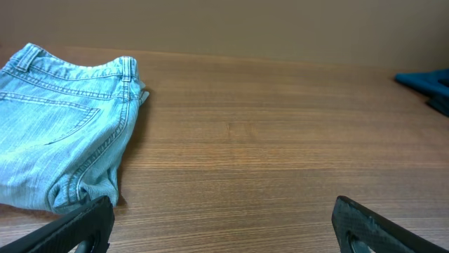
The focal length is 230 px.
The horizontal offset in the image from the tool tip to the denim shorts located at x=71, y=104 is 0.22m left.
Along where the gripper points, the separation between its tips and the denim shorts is 0.23m.
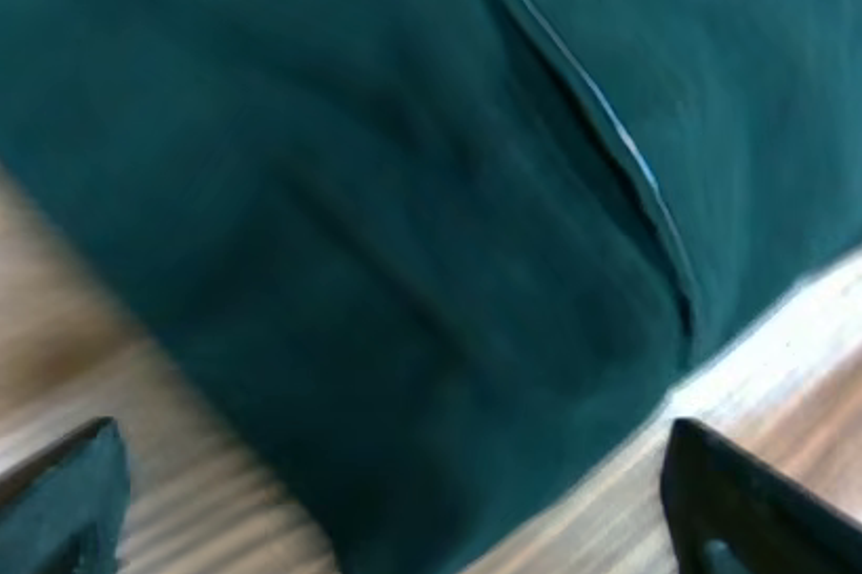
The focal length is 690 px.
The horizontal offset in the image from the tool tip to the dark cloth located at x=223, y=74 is 0.03m left.
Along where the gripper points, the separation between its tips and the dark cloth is 0.06m.
